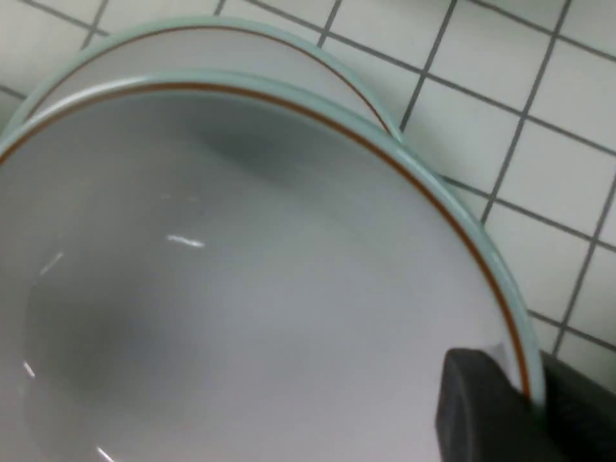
- Say the depth of the spot at (591, 271).
- Approximately 10.3 inches.
- How far does the spot at (357, 54) lie from the point of view of this shot?
- Approximately 10.5 inches.
- Tell me the distance from the camera to the spot at (404, 47).
- Approximately 10.6 inches.
